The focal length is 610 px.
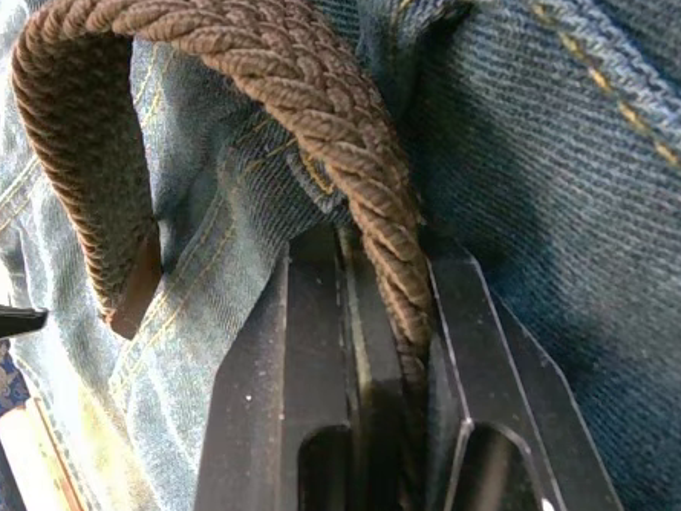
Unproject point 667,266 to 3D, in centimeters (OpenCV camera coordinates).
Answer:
(3.7, 0.1, 6.8)

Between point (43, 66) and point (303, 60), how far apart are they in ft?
0.154

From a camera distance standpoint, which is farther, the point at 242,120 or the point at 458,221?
the point at 242,120

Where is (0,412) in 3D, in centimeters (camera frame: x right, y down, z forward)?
(-29.4, 13.5, 50.8)

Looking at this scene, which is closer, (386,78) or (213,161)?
(386,78)

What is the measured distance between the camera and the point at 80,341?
253mm

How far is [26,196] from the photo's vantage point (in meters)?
0.255

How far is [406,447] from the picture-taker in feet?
0.211

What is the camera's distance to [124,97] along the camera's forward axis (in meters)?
0.109

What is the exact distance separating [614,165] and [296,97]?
37 millimetres

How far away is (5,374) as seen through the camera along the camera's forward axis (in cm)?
52.4

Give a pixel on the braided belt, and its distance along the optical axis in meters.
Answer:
[276,35], 0.066 meters

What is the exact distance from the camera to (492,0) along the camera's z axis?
0.070 metres

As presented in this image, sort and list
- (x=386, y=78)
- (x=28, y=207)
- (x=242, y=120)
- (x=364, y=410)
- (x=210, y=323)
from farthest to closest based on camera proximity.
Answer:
1. (x=28, y=207)
2. (x=210, y=323)
3. (x=242, y=120)
4. (x=386, y=78)
5. (x=364, y=410)

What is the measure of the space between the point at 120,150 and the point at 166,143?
0.100 feet

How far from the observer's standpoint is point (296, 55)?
0.066m

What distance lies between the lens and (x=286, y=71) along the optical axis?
6.4 cm

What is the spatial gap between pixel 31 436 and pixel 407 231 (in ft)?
1.662
